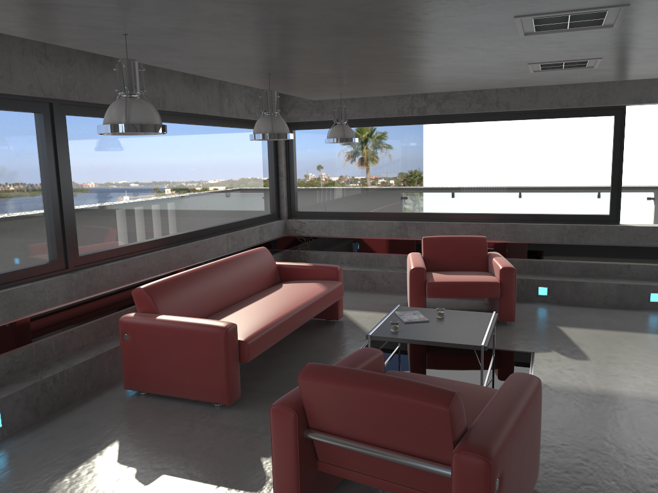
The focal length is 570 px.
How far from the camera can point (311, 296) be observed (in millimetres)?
5772

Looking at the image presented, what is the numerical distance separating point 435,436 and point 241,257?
3.99m

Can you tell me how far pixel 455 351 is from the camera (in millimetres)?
5595

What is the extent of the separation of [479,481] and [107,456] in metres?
2.53

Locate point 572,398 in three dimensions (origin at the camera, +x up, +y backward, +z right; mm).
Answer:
(-1191, -4465, 1911)

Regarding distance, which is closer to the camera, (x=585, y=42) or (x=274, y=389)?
(x=585, y=42)

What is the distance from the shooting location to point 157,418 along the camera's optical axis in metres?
4.29

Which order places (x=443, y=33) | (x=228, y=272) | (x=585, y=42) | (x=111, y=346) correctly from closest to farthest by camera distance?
(x=443, y=33) < (x=585, y=42) < (x=111, y=346) < (x=228, y=272)

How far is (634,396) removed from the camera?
14.7 feet

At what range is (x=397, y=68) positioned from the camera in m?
4.80

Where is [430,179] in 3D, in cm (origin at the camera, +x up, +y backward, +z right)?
(96, -817, 146)

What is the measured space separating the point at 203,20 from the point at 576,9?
1.94m

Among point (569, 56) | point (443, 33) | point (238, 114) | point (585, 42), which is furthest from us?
point (238, 114)

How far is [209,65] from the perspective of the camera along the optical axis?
4425mm

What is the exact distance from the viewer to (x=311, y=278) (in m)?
6.65

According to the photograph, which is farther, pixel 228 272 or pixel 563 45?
pixel 228 272

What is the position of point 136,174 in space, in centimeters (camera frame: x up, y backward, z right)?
(75, -591, -200)

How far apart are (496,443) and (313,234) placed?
6.44m

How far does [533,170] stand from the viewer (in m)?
7.66

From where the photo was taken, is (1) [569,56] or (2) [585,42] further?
(1) [569,56]

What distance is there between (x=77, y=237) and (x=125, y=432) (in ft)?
6.56

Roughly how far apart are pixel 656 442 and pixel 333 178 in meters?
5.86

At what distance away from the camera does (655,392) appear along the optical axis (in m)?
4.53
